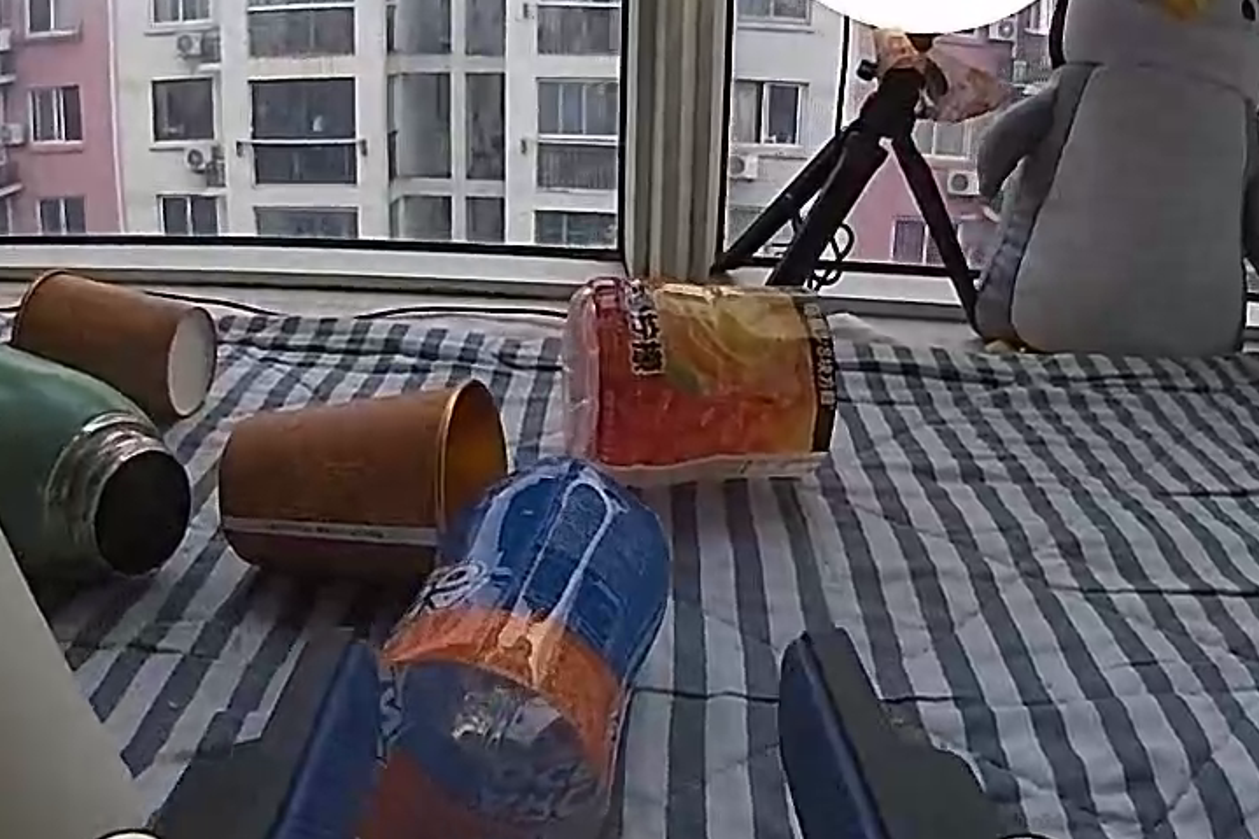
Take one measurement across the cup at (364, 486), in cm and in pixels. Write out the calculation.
Physical span ≈ 5.7 cm
Edges: (351, 404), (379, 578)
Span in the image = sqrt((379 - 351)^2 + (578 - 404)^2) = 176 px
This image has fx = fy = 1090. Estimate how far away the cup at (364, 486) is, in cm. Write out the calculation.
Depth = focal length * physical span / span in the image = 1090 * 5.7 / 176 = 35.3 cm
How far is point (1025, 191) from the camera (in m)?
0.642
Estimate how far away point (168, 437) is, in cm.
47.1
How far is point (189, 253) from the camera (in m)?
0.801
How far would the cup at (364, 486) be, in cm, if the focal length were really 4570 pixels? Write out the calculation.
Depth = focal length * physical span / span in the image = 4570 * 5.7 / 176 = 148.0 cm
